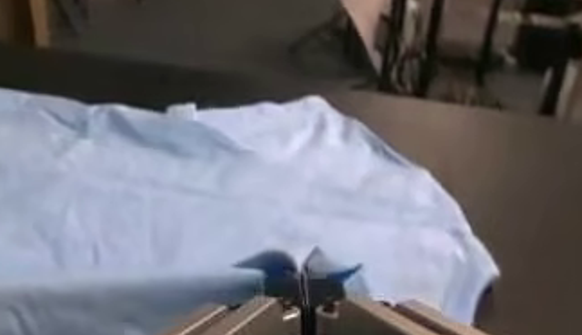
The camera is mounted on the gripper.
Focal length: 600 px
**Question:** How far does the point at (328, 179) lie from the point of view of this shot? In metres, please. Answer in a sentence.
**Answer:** Seen from the camera, the point at (328, 179) lies at a depth of 0.443 m.

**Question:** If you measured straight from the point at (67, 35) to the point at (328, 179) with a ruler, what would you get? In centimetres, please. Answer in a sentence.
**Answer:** Taking depth into account, the point at (67, 35) and the point at (328, 179) are 327.3 cm apart.

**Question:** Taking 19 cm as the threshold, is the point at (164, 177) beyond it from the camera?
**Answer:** Yes

